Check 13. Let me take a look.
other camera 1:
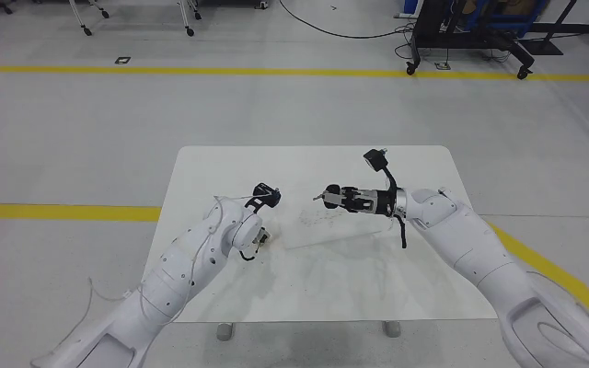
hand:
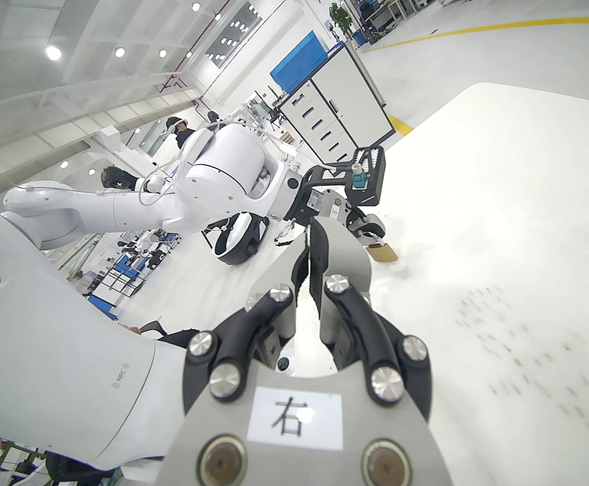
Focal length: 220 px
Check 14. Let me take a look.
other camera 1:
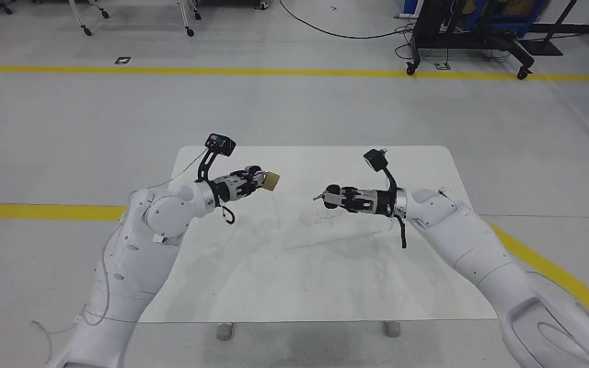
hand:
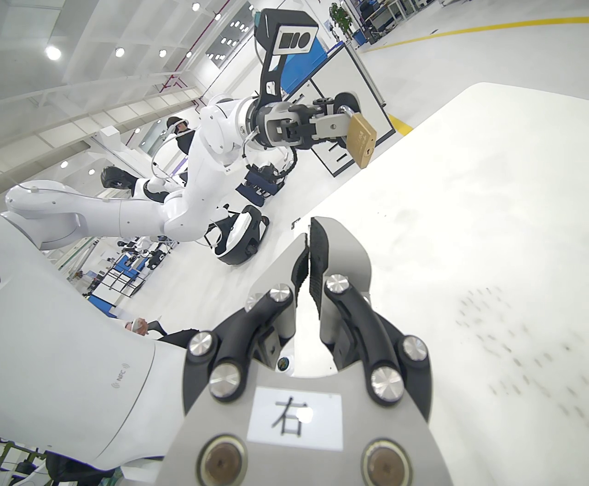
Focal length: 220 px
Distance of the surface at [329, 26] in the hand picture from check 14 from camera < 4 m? No
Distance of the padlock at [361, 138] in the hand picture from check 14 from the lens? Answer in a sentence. The padlock at [361, 138] in the hand picture from check 14 is at a depth of 0.22 m.
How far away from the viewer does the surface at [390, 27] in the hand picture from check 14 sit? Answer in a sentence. The camera is separated from the surface at [390, 27] in the hand picture from check 14 by 5.02 m.
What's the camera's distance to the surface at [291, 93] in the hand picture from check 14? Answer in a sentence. As far as I can tell, the surface at [291, 93] in the hand picture from check 14 is 2.05 m from the camera.
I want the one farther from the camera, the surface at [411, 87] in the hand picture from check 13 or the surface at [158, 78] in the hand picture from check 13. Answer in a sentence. Of the pair the surface at [411, 87] in the hand picture from check 13 and the surface at [158, 78] in the hand picture from check 13, the one farther out is the surface at [158, 78] in the hand picture from check 13.
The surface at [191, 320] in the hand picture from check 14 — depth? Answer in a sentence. The surface at [191, 320] in the hand picture from check 14 has a depth from the camera of 2.69 m.
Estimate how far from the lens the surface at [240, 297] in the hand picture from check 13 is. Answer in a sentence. The range from the camera to the surface at [240, 297] in the hand picture from check 13 is 2.28 m.
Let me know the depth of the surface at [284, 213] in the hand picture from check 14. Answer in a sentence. From the lens, the surface at [284, 213] in the hand picture from check 14 is about 2.79 m away.
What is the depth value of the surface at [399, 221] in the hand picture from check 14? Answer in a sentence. The camera sees the surface at [399, 221] in the hand picture from check 14 at a depth of 0.40 m.
